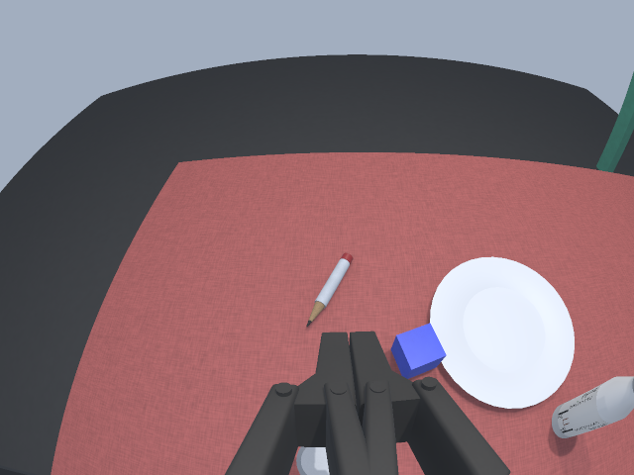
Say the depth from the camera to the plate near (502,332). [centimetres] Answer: approx. 36.4 centimeters
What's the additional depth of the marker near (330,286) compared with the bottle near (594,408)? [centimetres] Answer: approx. 23.1 centimeters
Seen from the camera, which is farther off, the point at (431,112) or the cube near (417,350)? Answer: the point at (431,112)
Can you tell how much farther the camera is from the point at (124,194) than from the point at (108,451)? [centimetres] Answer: approx. 167.5 centimeters
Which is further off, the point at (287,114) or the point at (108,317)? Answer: the point at (287,114)
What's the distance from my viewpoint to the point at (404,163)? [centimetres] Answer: approx. 64.4 centimeters
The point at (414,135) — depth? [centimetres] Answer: approx. 217.3 centimeters
